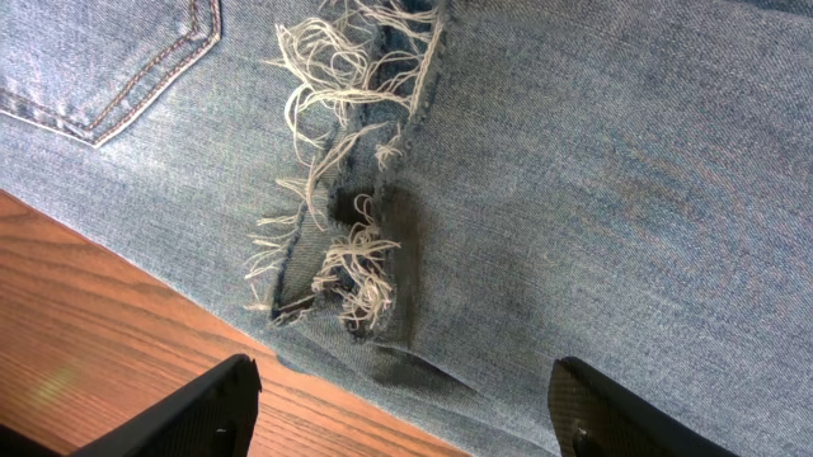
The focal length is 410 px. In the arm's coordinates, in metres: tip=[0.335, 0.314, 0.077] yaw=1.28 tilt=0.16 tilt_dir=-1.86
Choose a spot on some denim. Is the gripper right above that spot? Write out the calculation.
Denim: at (593, 196)
Going straight down, the gripper lands at: (435, 233)
Error right in the picture ~ 0.056 m
Error up in the picture ~ 0.021 m
Picture right, in the arm's axes = (cos(yaw), sin(yaw)) = (cos(1.28), sin(1.28)) = (0.287, 0.958)
Picture up, in the arm's axes = (-sin(yaw), cos(yaw)) = (-0.958, 0.287)
Move = error right * picture right + error up * picture up = 0.056 * (0.287, 0.958) + 0.021 * (-0.958, 0.287) = (-0.004, 0.060) m
Goal = tip + move = (0.335, 0.314) + (-0.004, 0.060) = (0.331, 0.374) m
Distance to move = sqrt((-0.004)**2 + 0.060**2) = 0.060 m
Lined up (within 0.02 m)? 0.060 >= 0.02, so no
